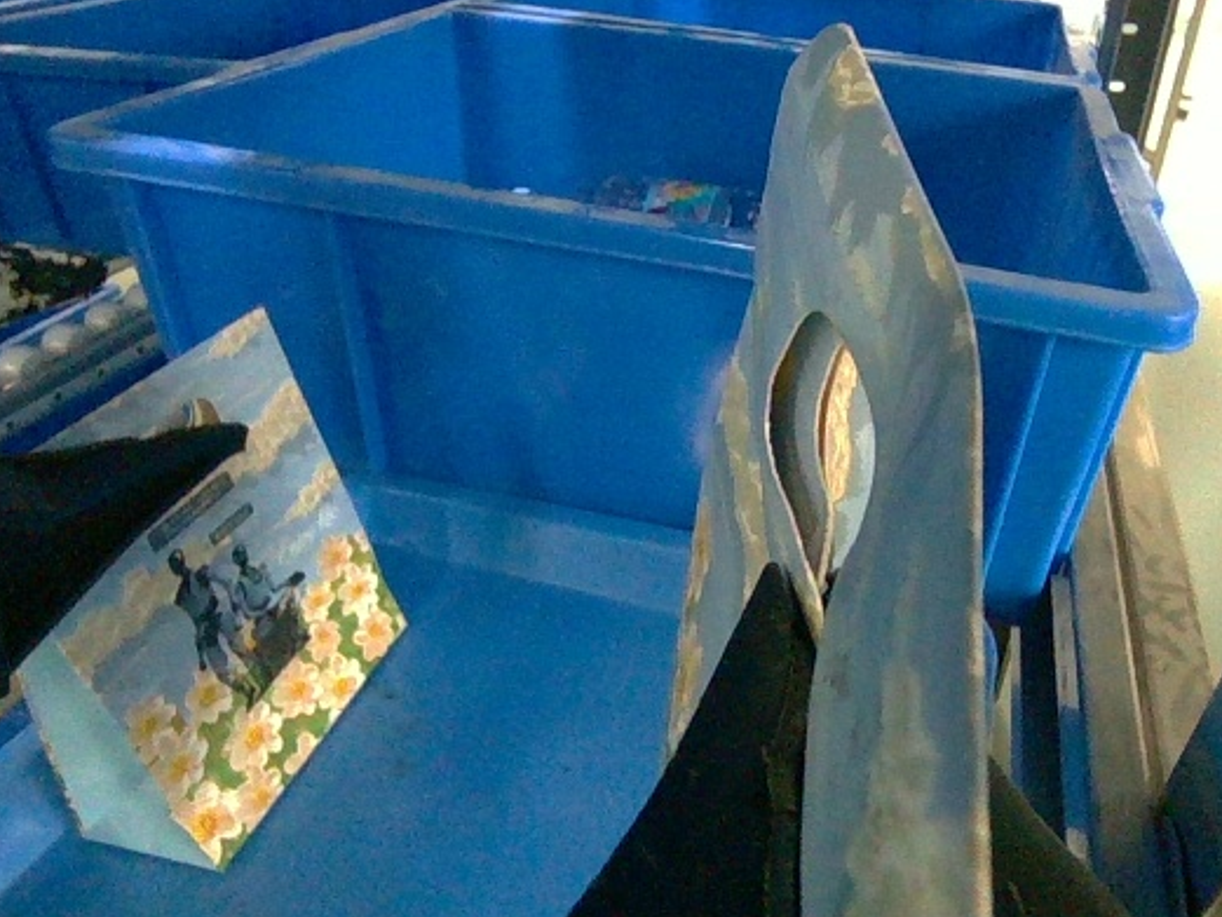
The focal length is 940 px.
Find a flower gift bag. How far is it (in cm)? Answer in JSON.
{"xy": [184, 690], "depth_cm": 30.5}
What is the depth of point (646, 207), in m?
0.677
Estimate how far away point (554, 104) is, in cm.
69.8
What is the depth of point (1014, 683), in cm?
40.7
